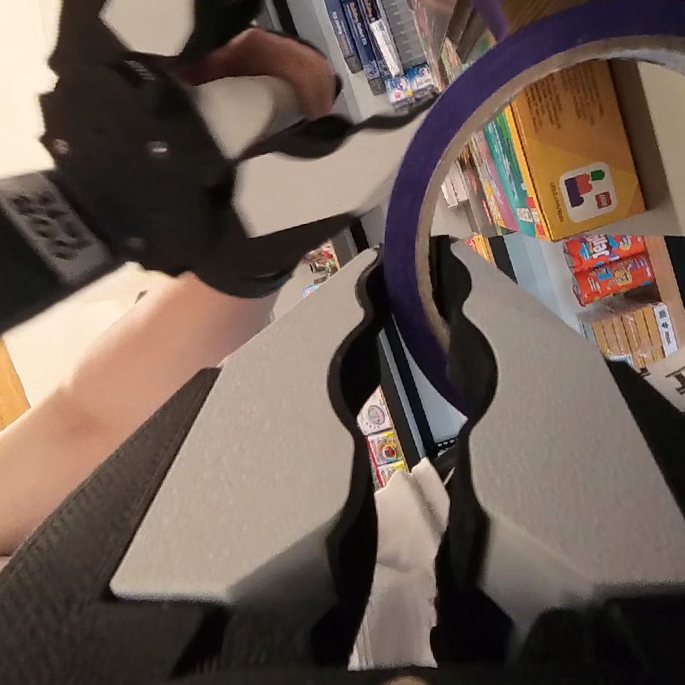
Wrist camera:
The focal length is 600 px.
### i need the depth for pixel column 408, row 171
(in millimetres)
115

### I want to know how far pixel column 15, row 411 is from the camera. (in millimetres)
3065

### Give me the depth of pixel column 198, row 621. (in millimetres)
66

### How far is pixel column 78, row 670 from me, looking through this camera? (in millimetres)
63

